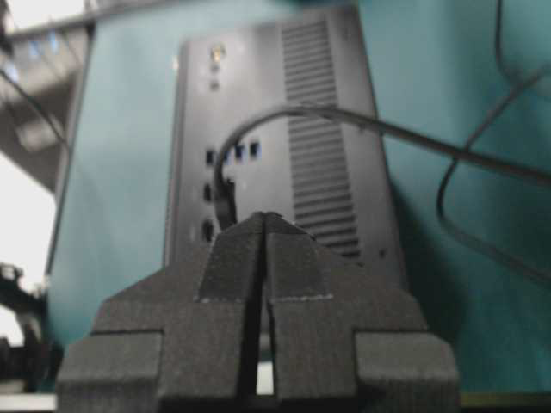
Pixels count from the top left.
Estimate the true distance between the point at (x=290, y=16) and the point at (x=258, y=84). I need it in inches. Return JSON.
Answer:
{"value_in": 2.4}
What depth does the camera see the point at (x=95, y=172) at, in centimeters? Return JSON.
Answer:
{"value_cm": 61.1}
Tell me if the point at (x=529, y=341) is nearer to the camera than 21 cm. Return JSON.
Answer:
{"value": false}
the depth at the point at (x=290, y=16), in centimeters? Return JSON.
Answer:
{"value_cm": 36.9}
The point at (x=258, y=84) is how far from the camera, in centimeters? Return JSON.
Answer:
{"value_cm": 34.3}
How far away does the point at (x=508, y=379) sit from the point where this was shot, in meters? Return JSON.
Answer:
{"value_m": 0.403}
